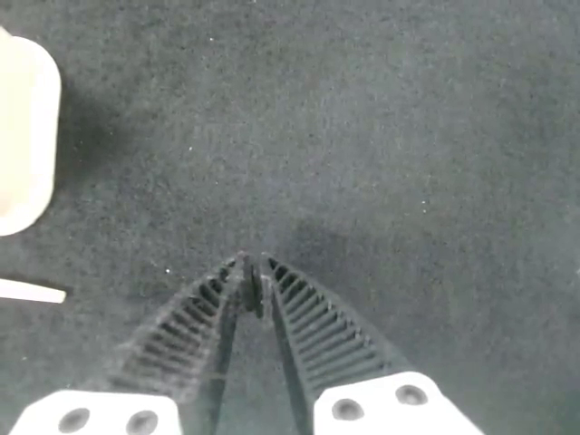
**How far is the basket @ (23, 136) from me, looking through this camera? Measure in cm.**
It's 14.3 centimetres away.

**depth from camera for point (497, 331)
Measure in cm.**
Around 14.5 centimetres.

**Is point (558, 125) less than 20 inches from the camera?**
yes

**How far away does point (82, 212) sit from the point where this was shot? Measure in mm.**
Close to 143 millimetres.

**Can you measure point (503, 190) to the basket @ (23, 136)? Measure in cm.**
Around 17.1 centimetres.

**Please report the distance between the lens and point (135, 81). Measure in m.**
Its depth is about 0.149 metres.

